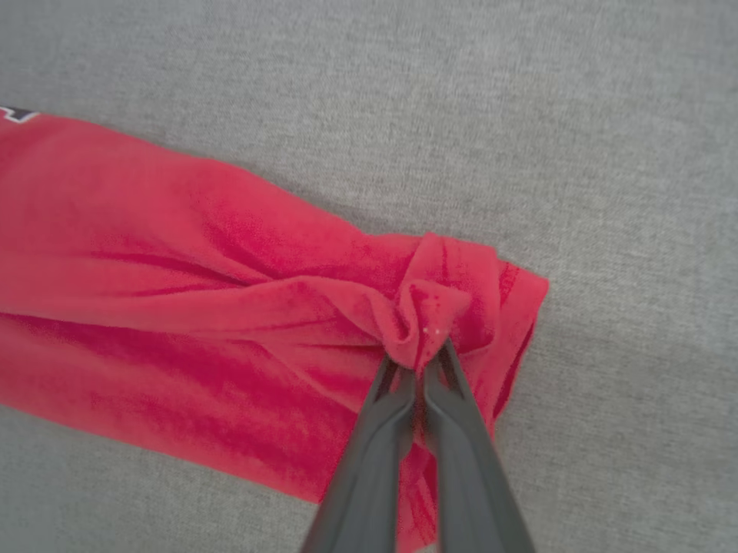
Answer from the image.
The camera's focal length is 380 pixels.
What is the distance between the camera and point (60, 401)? That's 15.8 cm.
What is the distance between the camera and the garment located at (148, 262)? That's 14.6 cm.
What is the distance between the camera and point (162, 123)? That's 17.6 cm.
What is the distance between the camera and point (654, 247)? That's 12.5 cm.
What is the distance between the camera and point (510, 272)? That's 12.6 cm.
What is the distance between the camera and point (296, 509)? That's 15.2 cm.
